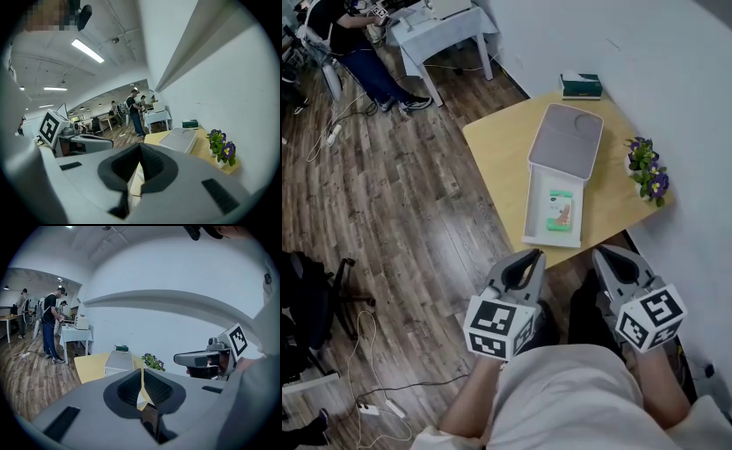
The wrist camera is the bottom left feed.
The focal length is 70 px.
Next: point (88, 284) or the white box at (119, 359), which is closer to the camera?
white box at (119, 359)

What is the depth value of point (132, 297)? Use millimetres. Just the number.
820

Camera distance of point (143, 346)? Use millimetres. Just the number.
760

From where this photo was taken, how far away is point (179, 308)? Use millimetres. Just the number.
569

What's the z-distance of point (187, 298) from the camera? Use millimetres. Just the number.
484

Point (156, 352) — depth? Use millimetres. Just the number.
692

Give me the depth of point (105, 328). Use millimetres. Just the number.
1112

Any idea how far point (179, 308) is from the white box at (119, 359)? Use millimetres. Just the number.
722

